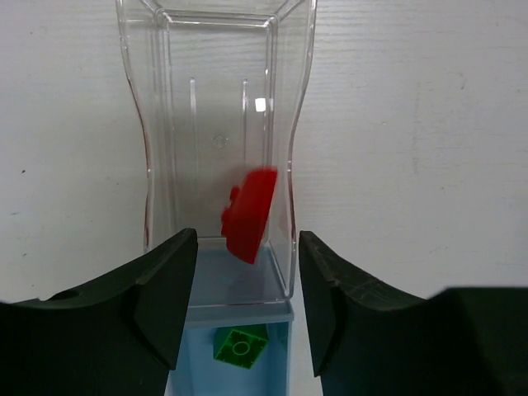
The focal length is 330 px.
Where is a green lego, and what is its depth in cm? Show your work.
Pixel: (239, 346)
Edges: (214, 346), (265, 346)
Size in the image = 265 − 214 = 51 px
Real size ≈ 4.0 cm
Depth = focal length × real size / size in the image = 330 × 4.0 / 51 = 25.9 cm
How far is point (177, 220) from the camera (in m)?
0.23
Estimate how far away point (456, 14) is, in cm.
20.2
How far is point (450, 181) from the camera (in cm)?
24.4
